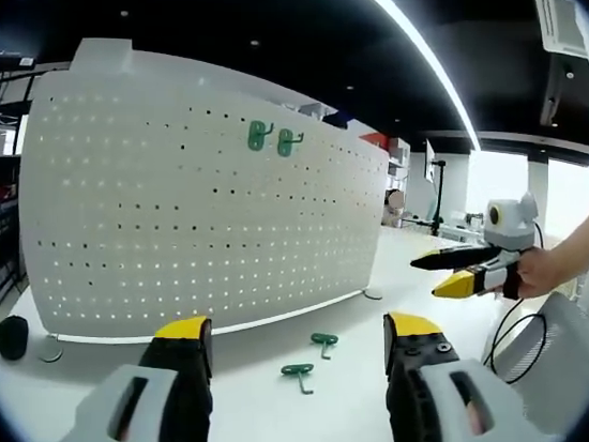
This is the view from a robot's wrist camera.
Question: Say the depth of the surface at [244, 185]. (Unit: inches) Answer in a sentence.
Answer: From where the picture was taken, the surface at [244, 185] is about 12.4 inches away.

Question: Which of these is closer to the viewer: the surface at [345, 141] or the surface at [215, 321]? Answer in a sentence.
Answer: Measured from the camera, the closer of the surface at [345, 141] and the surface at [215, 321] is the surface at [215, 321].

Question: ok so the surface at [238, 124] and the surface at [452, 135], which one is further away from the camera in this shot
Answer in a sentence.
Answer: Between the surface at [238, 124] and the surface at [452, 135], the object deeper in the scene is the surface at [452, 135].

Question: Camera-to-surface at [208, 287] range in inches? Answer in a sentence.
Answer: Along the camera's viewing axis, the surface at [208, 287] is 12.1 inches out.

Question: In this photo, does the surface at [240, 298] lie less than 6 inches from the point the shot was taken from?
Answer: no

Question: Can you estimate how far the surface at [345, 141] is from the surface at [208, 287] in inches? Answer in a sentence.
Answer: distance from the surface at [208, 287] to the surface at [345, 141] is roughly 14.2 inches

